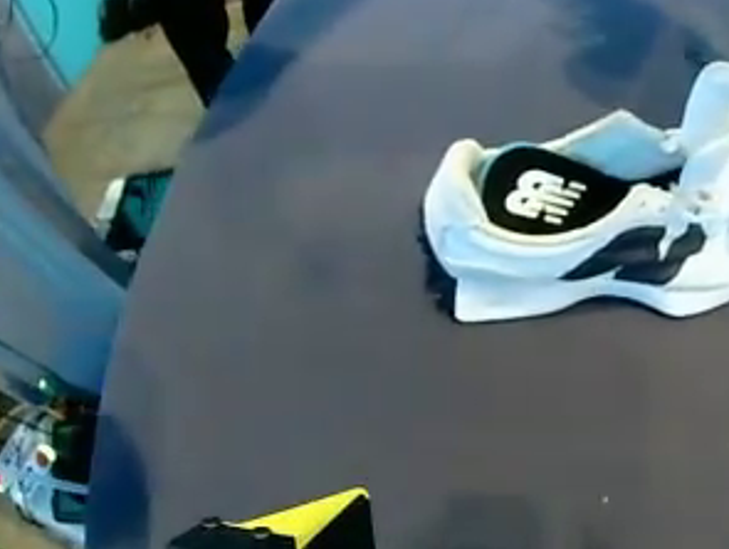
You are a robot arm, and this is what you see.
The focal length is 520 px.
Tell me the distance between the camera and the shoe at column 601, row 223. 10.3 inches
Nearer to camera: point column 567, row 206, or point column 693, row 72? point column 567, row 206
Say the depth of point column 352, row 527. 3.8 inches
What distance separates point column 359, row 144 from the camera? 18.0 inches
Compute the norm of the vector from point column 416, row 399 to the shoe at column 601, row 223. 6.6 inches
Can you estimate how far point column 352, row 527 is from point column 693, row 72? 20.9 inches
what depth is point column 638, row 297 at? 12.6 inches
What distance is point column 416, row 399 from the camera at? 13.4 inches
